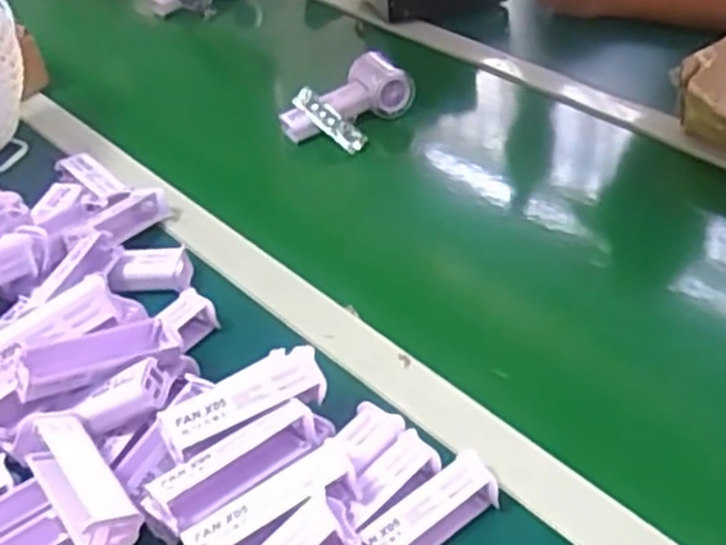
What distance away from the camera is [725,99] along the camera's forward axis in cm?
87.2

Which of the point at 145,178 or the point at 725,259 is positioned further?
the point at 725,259

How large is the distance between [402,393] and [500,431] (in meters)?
0.084

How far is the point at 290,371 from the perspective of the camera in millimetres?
548

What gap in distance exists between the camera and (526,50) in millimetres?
1127

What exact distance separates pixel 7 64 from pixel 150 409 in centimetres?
42.1

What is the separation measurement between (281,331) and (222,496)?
0.607 feet

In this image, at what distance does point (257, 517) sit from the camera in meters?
0.491

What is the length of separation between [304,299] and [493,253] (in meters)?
1.855

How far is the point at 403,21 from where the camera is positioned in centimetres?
110.7

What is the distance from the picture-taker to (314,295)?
0.698 meters

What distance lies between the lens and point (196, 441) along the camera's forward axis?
0.519 m

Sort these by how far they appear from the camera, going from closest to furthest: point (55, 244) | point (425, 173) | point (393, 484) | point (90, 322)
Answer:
point (393, 484)
point (90, 322)
point (55, 244)
point (425, 173)

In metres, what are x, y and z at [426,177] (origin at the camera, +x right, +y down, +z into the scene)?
(0.194, -0.284, 2.456)

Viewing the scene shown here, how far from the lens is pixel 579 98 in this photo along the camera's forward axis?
0.952 metres

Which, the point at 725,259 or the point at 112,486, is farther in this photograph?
the point at 725,259

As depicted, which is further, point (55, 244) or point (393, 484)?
point (55, 244)

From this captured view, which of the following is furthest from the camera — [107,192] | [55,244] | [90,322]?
[107,192]

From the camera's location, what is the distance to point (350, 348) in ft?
2.141

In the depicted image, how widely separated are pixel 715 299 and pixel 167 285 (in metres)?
1.888

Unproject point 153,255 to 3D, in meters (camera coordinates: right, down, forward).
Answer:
(-0.170, -0.015, 0.724)

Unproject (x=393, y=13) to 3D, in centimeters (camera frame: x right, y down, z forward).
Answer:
(4.3, -35.0, 110.8)

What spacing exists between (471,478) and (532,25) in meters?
0.796
